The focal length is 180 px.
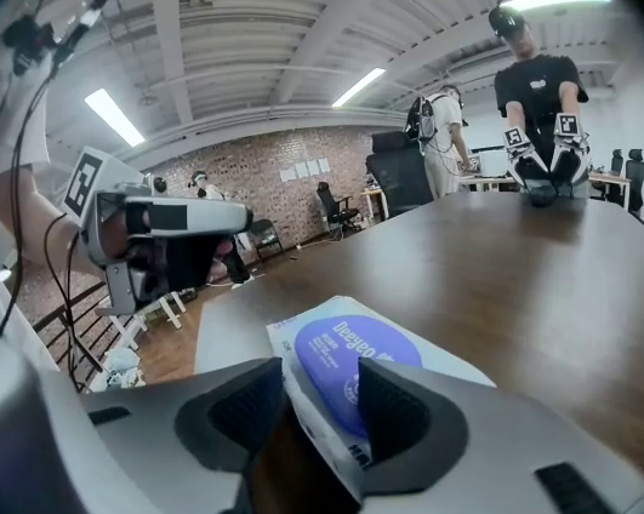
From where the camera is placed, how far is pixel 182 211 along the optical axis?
11.4 cm

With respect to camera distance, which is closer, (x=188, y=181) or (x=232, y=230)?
(x=232, y=230)

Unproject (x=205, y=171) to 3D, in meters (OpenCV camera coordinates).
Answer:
(-1.997, -1.515, 2.713)

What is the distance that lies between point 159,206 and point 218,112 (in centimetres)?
396.7

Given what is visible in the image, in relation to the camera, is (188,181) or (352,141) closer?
(188,181)

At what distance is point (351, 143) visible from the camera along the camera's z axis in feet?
13.253

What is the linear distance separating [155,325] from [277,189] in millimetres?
3173

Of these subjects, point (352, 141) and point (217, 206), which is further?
point (352, 141)

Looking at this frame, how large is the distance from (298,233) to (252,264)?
1.135 m

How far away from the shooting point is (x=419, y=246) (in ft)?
1.120

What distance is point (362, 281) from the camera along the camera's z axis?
0.278 meters

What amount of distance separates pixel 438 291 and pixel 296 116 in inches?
166.35

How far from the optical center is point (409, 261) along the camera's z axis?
0.296 meters

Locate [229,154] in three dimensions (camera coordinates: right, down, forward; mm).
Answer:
(-1628, -1862, 2861)

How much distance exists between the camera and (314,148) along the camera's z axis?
3638 mm

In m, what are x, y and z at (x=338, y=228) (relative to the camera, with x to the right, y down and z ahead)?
(0.356, -0.599, 3.809)

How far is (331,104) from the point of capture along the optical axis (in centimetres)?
303.5

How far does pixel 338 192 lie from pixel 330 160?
72.8 cm

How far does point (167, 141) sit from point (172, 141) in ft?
0.468

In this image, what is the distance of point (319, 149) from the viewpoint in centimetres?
369.5

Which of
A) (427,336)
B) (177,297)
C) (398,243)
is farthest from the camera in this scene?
(177,297)

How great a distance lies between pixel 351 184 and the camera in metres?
4.191

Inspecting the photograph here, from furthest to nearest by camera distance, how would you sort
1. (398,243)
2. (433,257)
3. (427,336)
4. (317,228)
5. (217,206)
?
(317,228) → (398,243) → (433,257) → (427,336) → (217,206)
